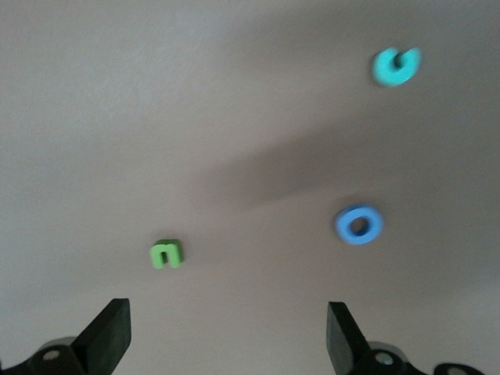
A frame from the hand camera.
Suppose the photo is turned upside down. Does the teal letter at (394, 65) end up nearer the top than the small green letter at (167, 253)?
no
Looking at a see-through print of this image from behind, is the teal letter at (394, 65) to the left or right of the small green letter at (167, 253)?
left
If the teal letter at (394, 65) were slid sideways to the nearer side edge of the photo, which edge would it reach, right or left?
right
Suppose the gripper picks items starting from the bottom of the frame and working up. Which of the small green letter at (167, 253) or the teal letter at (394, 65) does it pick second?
the teal letter
